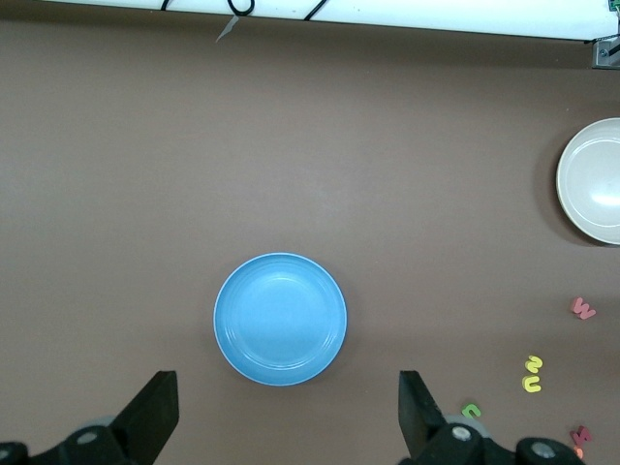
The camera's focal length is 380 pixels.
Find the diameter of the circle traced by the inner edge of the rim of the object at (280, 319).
19 centimetres
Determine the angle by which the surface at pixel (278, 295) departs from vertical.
89°
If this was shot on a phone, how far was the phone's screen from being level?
2°
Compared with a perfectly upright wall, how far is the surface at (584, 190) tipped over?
88°
